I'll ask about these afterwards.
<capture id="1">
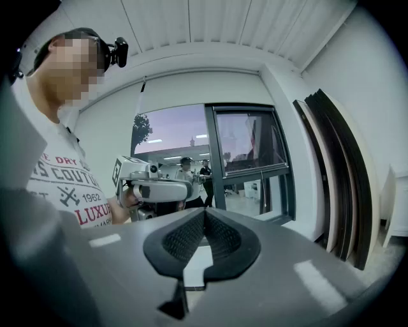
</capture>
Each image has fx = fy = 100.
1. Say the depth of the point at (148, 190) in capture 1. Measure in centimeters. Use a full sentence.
The estimated depth of the point at (148, 190) in capture 1 from the camera is 13.0 cm.
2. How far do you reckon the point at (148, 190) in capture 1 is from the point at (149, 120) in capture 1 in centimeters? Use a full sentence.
The segment joining the point at (148, 190) in capture 1 and the point at (149, 120) in capture 1 has a length of 108.6 cm.
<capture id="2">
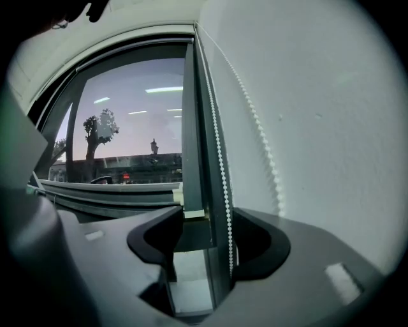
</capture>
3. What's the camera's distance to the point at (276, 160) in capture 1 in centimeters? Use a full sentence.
The point at (276, 160) in capture 1 has a depth from the camera of 100.1 cm.
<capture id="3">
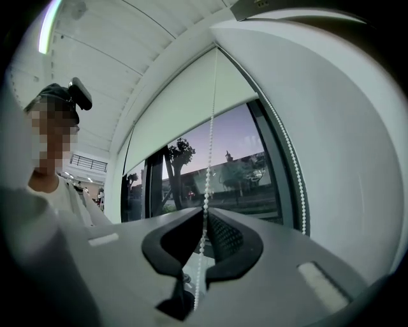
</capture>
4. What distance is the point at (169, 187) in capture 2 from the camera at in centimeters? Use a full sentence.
The point at (169, 187) in capture 2 is at a depth of 16.0 cm.
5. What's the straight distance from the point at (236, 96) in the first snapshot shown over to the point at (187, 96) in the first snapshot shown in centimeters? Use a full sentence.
Between the point at (236, 96) in the first snapshot shown and the point at (187, 96) in the first snapshot shown, the distance is 56.4 cm.
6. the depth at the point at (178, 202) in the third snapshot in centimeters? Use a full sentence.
The estimated depth of the point at (178, 202) in the third snapshot from the camera is 53.1 cm.
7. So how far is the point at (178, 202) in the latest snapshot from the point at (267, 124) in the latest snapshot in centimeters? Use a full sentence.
Measured in 3D, the distance from the point at (178, 202) in the latest snapshot to the point at (267, 124) in the latest snapshot is 57.8 cm.
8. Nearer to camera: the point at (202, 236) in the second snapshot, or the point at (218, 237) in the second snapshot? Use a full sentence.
Of the point at (202, 236) in the second snapshot and the point at (218, 237) in the second snapshot, the shallower in depth is the point at (218, 237) in the second snapshot.
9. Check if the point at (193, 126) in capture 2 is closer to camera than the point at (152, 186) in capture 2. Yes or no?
no
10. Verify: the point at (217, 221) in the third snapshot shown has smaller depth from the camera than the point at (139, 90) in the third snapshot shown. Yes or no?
yes
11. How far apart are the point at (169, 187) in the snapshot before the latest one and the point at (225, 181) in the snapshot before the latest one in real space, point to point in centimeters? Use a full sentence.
A straight line from the point at (169, 187) in the snapshot before the latest one to the point at (225, 181) in the snapshot before the latest one would be 9.7 cm long.
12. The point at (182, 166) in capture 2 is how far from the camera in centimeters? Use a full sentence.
The estimated depth of the point at (182, 166) in capture 2 from the camera is 16.3 cm.
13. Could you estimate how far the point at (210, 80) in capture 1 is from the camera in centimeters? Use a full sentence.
The distance between the camera and the point at (210, 80) in capture 1 comes out to 99.9 cm.
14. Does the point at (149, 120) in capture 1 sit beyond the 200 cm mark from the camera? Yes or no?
no
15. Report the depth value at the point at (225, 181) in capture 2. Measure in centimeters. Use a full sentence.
The distance from the camera to the point at (225, 181) in capture 2 is 14.1 cm.
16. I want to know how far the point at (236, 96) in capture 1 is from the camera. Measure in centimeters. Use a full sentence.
The camera sees the point at (236, 96) in capture 1 at a depth of 97.9 cm.
